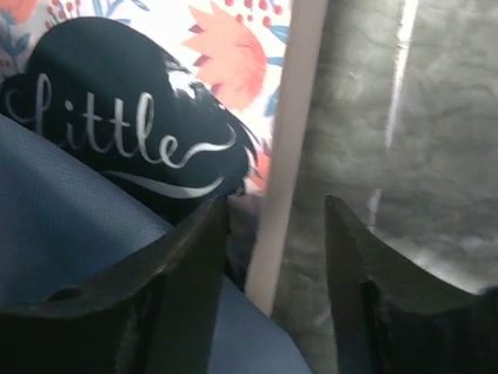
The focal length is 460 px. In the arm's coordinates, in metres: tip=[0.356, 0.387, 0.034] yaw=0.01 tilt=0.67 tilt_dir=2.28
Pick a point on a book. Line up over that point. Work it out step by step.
Book: at (152, 12)
Going straight down, the gripper lands at: (274, 206)
Gap right in the image ≈ -0.030 m
Gap up in the image ≈ 0.060 m
Image right, in the arm's axes = (cos(yaw), sin(yaw)) = (cos(0.01), sin(0.01)) = (1.000, 0.010)
Image up, in the arm's axes = (-sin(yaw), cos(yaw)) = (-0.010, 1.000)
Move = gap right × image right + gap up × image up = -0.030 × (1.000, 0.010) + 0.060 × (-0.010, 1.000) = (-0.031, 0.060) m
Goal = tip + move = (0.356, 0.387) + (-0.031, 0.060) = (0.325, 0.447) m
Distance to move = √((-0.031)² + 0.060²) = 0.068 m
Already lined up (within 0.02 m)? 0.068 ≥ 0.02, so no
